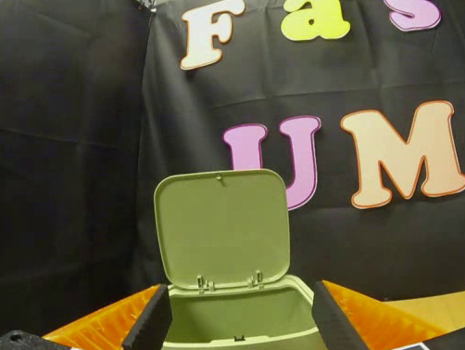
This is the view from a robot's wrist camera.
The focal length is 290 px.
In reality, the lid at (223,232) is 19.3 cm wide.
